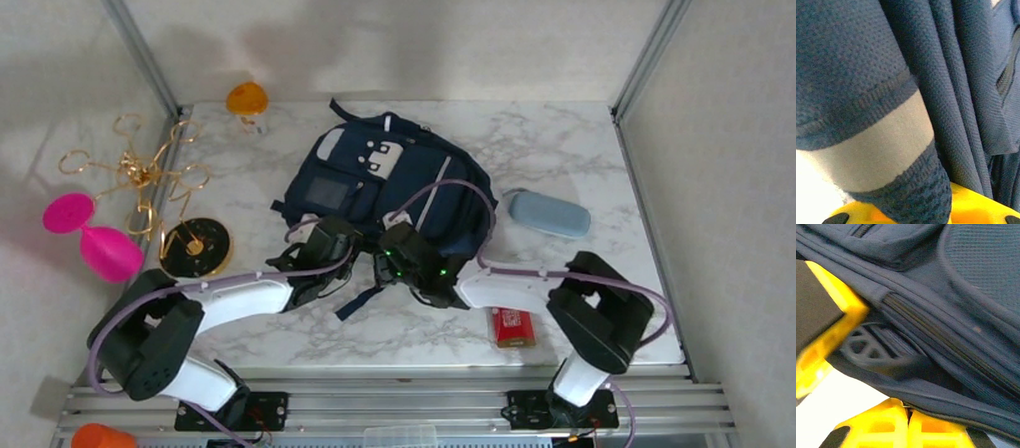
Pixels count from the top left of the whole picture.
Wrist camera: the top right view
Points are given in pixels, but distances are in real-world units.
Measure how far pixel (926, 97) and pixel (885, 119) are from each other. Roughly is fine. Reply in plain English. The distance of pixel (926, 97) from pixel (885, 119) is about 1 inch.
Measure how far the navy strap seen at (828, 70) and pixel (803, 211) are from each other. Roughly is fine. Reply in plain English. The distance of the navy strap seen at (828, 70) from pixel (803, 211) is about 5 inches.
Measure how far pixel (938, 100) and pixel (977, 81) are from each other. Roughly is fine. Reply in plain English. The distance of pixel (938, 100) from pixel (977, 81) is about 1 inch.
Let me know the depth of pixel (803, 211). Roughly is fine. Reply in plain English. The picture puts pixel (803, 211) at a depth of 5 inches.
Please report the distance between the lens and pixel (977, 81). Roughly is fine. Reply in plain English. The camera is separated from pixel (977, 81) by 3 inches.
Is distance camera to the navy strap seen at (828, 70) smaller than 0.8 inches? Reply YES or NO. NO
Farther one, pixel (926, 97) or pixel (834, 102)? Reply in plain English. As for pixel (926, 97) and pixel (834, 102), the farther away is pixel (926, 97).
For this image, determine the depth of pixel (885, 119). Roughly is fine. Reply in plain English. The picture puts pixel (885, 119) at a depth of 2 inches.
